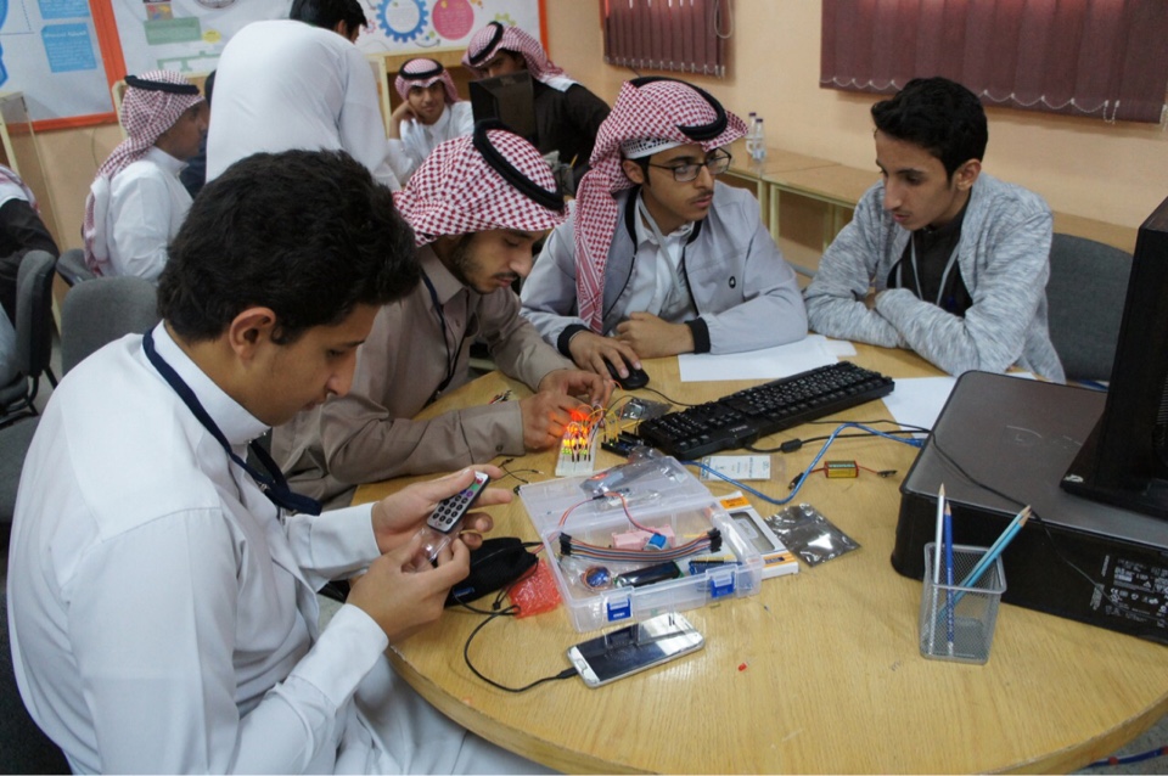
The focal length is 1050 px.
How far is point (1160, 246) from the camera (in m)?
1.00
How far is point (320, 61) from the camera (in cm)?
242.4
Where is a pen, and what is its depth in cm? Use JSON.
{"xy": [937, 558], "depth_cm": 105.4}
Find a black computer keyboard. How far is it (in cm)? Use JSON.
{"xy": [764, 410], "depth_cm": 146.4}
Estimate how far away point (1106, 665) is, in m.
1.02
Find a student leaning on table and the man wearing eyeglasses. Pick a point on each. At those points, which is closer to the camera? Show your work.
Student leaning on table: pixel (439, 331), depth ~ 162.4 cm
Man wearing eyeglasses: pixel (661, 243), depth ~ 198.5 cm
Compare the depths: 162.4 < 198.5
Closer: student leaning on table
